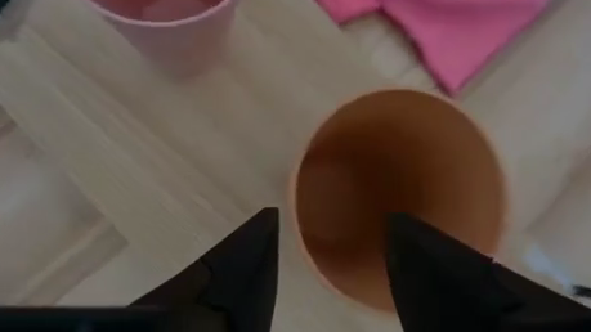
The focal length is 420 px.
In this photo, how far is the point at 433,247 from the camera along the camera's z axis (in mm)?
81

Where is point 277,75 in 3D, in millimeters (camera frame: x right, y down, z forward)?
(-12, -61, 277)

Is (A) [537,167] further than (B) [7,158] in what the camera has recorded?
Yes

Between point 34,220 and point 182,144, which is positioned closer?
point 182,144

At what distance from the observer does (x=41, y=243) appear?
28.4 centimetres

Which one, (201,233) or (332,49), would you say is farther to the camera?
(332,49)

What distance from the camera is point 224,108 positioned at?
0.885ft

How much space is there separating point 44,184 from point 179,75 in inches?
4.91

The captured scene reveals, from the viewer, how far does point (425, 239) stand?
0.278ft

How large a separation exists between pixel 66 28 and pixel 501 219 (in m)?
0.27

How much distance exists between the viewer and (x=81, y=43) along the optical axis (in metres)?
0.26

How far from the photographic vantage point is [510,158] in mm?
350

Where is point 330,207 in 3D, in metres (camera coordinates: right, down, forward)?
(0.022, 0.026, 0.266)

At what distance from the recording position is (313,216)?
0.26m

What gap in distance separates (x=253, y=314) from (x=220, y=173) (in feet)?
0.65

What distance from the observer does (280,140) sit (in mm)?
273

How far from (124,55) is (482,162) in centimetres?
21.8

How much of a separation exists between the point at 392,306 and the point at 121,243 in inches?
8.33

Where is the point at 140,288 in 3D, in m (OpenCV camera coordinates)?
(-0.108, 0.086, 0.291)

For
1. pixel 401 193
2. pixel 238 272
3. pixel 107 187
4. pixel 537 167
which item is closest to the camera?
pixel 238 272

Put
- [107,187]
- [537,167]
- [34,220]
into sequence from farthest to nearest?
[537,167] → [34,220] → [107,187]

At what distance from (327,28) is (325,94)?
0.05 meters

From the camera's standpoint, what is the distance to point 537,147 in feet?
1.17
